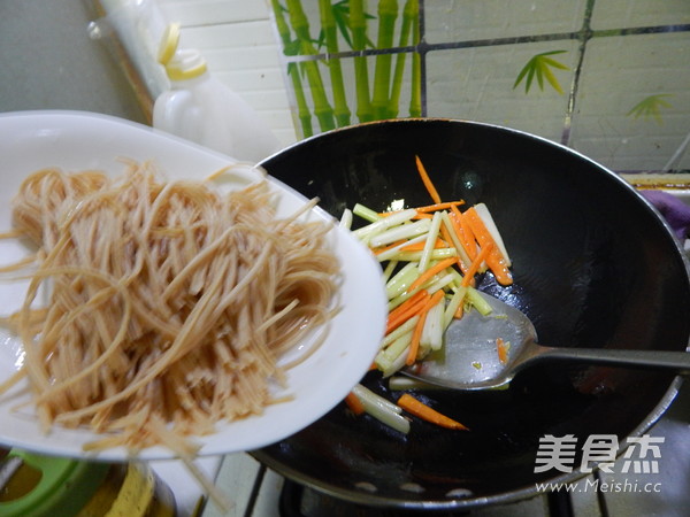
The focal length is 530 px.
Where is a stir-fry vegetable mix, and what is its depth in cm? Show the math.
Location: (424, 287)
Edge pixels: (395, 427), (418, 156)
Span in the image = sqrt((418 - 395)^2 + (427 - 156)^2) = 272 px
Physical span ≈ 17.8 cm
Distance = focal length * physical span / span in the image = 530 * 17.8 / 272 = 34.7 cm
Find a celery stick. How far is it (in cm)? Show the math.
Location: (399, 232)
Edge pixels: (369, 241), (430, 223)
Span in the image = sqrt((430 - 369)^2 + (241 - 223)^2) = 64 px
Physical span ≈ 4.3 cm
Distance = focal length * physical span / span in the image = 530 * 4.3 / 64 = 35.6 cm
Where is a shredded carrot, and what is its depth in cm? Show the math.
Location: (484, 240)
Edge pixels: (468, 209), (508, 284)
Span in the image = sqrt((508 - 468)^2 + (284 - 209)^2) = 85 px
Physical span ≈ 5.6 cm
Distance = focal length * physical span / span in the image = 530 * 5.6 / 85 = 34.9 cm
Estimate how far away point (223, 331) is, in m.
0.227
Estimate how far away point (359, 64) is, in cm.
41.9
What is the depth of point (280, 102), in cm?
46.6
